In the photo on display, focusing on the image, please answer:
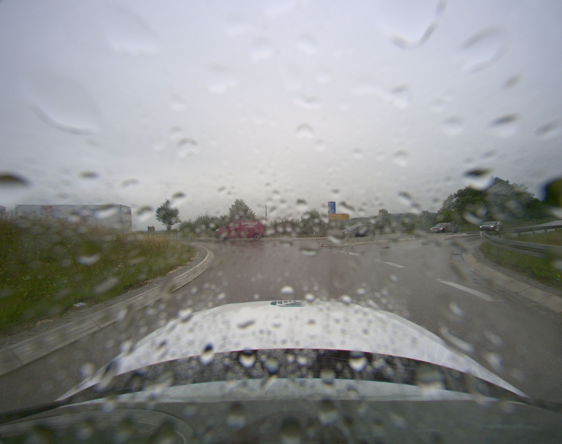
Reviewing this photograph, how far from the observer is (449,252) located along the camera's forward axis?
981cm

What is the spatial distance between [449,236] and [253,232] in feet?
64.3

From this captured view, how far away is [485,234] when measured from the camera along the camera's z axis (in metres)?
10.4

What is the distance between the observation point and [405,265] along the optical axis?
286 inches

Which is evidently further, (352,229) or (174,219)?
(174,219)

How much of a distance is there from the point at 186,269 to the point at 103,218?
1892 centimetres

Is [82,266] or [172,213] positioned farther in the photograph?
[172,213]

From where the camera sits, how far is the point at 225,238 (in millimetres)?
19986

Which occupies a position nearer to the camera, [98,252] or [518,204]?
[98,252]

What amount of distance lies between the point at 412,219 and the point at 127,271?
4732 cm

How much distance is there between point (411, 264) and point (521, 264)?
262cm

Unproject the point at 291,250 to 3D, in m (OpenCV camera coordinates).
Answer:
(0.34, 1.64, 11.60)

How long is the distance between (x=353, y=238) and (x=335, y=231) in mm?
15112

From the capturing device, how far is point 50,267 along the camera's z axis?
5.00 m

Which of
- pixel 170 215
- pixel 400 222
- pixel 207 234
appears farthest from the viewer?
pixel 400 222

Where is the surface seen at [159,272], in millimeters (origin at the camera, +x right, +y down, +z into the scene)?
(-3533, 1442, 5917)

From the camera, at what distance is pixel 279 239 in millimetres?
22613

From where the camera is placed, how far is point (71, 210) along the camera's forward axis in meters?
18.7

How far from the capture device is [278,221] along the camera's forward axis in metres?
38.3

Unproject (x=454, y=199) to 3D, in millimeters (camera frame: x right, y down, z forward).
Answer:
(56044, -6951, 69576)

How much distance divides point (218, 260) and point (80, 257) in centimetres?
421

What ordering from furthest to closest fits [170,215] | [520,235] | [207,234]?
[170,215], [207,234], [520,235]

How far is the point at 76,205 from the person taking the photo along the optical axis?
18788 mm
